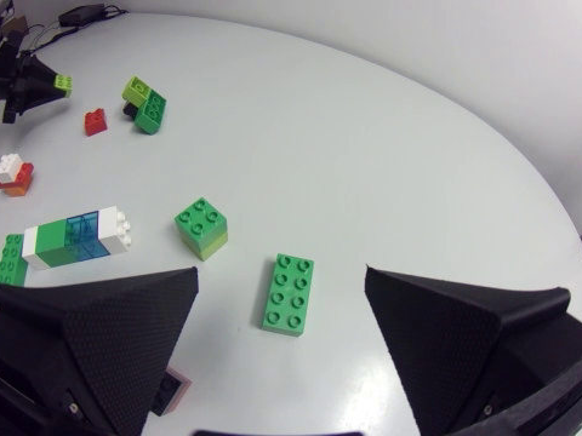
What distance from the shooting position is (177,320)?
0.093 meters

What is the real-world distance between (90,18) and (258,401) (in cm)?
118.5

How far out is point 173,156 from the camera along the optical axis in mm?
297

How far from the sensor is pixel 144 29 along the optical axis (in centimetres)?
54.1

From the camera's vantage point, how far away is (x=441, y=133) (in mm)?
417

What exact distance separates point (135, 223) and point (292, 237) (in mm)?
157

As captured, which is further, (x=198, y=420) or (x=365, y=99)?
(x=365, y=99)

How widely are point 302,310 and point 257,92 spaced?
330mm

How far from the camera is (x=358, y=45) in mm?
545

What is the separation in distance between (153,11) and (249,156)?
81.5 cm

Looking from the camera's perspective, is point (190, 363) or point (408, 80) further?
point (408, 80)

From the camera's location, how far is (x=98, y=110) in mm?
296

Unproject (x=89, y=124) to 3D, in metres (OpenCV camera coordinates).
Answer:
(-0.274, -0.124, 0.285)

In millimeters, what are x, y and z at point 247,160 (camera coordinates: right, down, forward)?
(-49, -66, 309)

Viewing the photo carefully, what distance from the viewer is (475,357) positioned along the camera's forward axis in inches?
1.84

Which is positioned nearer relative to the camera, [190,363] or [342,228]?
[190,363]

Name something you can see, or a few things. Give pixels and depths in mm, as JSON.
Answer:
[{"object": "lime-green brick", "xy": [203, 228], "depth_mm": 206}, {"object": "green eight-stud brick", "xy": [286, 292], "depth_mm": 211}]

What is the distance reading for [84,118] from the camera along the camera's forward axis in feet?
1.041
